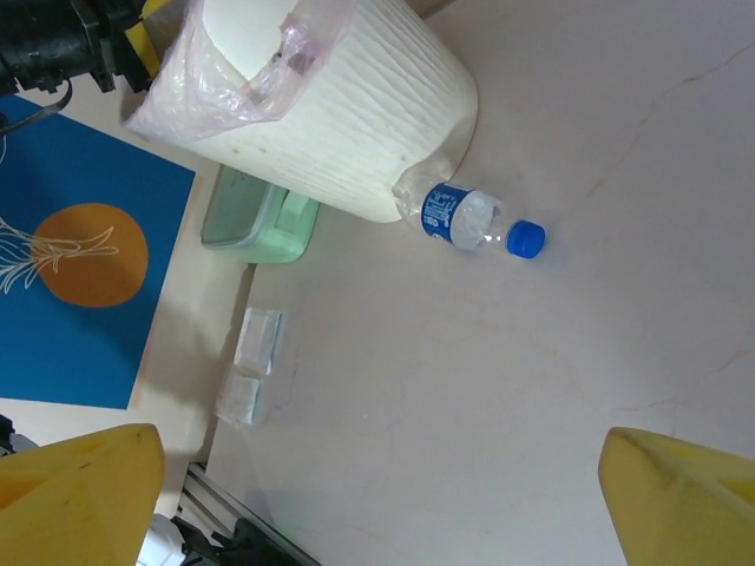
- If the arm's fingers were set just wide enough for the blue cap located at [525, 241], would they be too wide for the bottle located at [463, 217]?
- no
- If I'm setting the blue cap located at [525, 241] down, will it need less room than the bottle located at [463, 217]?
- yes
